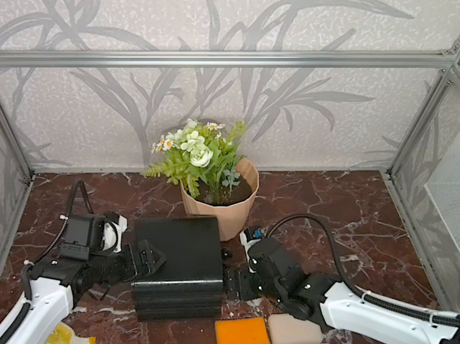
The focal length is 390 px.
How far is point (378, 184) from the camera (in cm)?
120.9
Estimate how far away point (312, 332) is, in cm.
89.0
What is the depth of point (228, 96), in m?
1.073
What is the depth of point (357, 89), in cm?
106.0
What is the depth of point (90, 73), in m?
1.011
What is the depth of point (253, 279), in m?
0.754
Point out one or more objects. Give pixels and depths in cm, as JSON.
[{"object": "orange flat sponge", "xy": [239, 335], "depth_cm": 88.7}, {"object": "artificial green flower plant", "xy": [205, 158], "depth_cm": 83.7}]
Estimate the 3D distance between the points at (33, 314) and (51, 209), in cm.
67.6
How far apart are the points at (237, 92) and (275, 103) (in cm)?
11.4
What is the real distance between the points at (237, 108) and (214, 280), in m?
0.545
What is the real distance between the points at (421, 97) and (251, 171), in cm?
52.9
